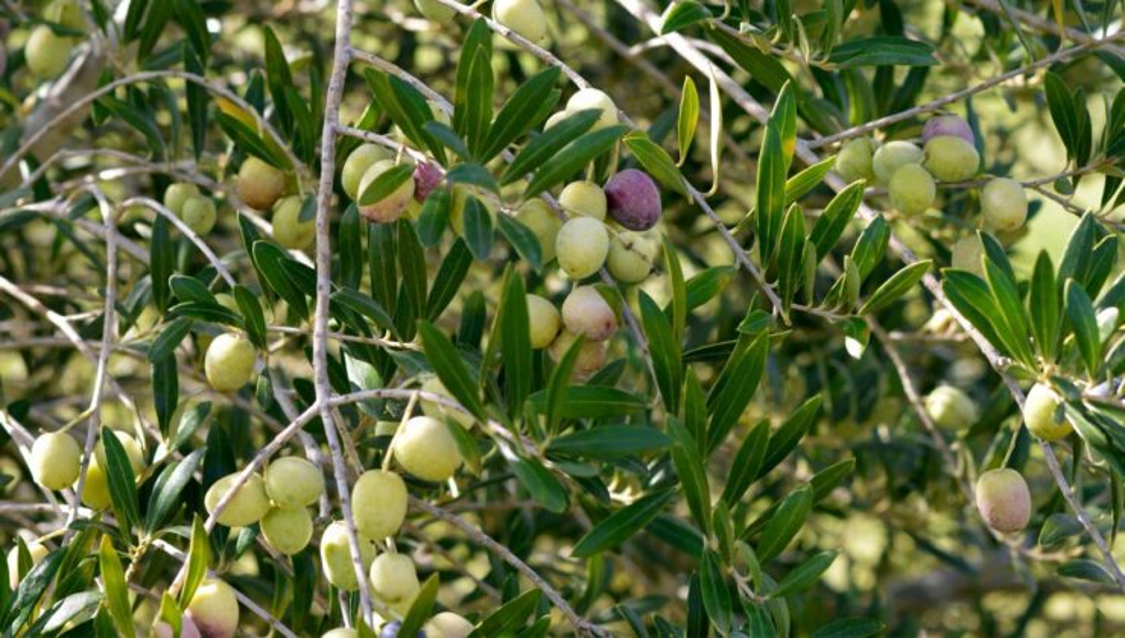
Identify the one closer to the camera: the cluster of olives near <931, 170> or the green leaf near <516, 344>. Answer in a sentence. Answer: Out of the cluster of olives near <931, 170> and the green leaf near <516, 344>, closest to the camera is the green leaf.
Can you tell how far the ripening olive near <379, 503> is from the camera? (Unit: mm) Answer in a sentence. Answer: Seen from the camera, the ripening olive near <379, 503> lies at a depth of 637 mm.
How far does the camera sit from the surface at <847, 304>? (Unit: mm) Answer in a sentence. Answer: Relative to the camera, the surface at <847, 304> sits at a depth of 741 mm.
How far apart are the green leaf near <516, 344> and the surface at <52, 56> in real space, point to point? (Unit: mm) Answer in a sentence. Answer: A straight line from the green leaf near <516, 344> to the surface at <52, 56> would be 455 mm long.
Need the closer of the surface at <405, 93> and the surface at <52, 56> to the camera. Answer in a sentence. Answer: The nearer to the camera, of the surface at <405, 93> and the surface at <52, 56>, is the surface at <405, 93>.
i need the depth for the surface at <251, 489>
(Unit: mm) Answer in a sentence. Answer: The surface at <251, 489> is at a depth of 681 mm.
